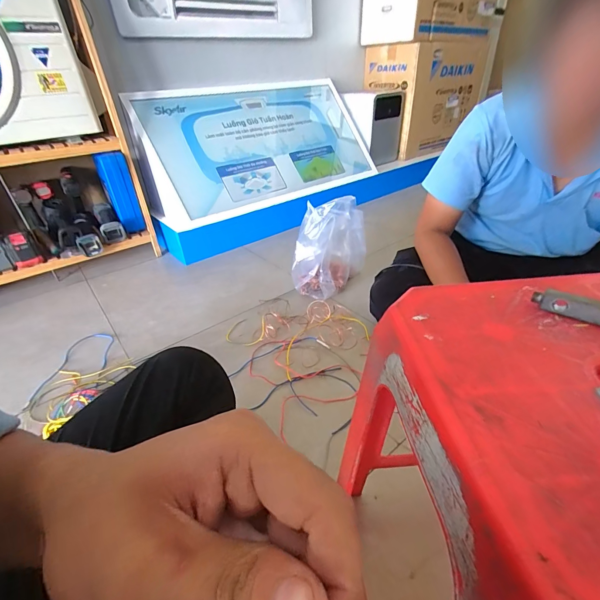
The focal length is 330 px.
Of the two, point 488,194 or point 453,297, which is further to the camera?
point 488,194

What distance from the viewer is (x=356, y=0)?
1.873 m

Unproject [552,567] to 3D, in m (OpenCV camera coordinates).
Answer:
(0.098, 0.104, 0.130)

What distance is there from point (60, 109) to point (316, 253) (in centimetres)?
95.1

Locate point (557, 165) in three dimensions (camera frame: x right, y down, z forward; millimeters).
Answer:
(555, -290, 721)

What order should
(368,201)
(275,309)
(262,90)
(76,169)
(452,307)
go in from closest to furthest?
(452,307) < (275,309) < (76,169) < (262,90) < (368,201)

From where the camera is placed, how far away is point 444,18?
187.5 cm

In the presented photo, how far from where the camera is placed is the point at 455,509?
18.0cm

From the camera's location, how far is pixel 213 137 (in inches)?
57.29

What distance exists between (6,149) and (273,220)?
3.063 ft

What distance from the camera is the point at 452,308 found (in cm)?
27.5

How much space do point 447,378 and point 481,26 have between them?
9.220 ft

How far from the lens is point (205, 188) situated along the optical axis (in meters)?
1.436

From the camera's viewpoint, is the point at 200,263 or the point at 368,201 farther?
the point at 368,201

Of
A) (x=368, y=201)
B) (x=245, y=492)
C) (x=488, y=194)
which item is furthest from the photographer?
(x=368, y=201)

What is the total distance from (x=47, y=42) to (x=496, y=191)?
1.335 meters

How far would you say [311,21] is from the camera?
1.791 m

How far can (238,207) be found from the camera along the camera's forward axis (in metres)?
1.415

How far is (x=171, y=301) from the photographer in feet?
3.743

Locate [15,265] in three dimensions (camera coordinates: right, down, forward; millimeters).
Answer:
(-953, -116, 1117)

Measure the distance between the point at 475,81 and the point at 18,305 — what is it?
288.7cm

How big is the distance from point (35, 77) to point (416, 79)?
5.888 ft

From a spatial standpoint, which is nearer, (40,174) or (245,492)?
(245,492)
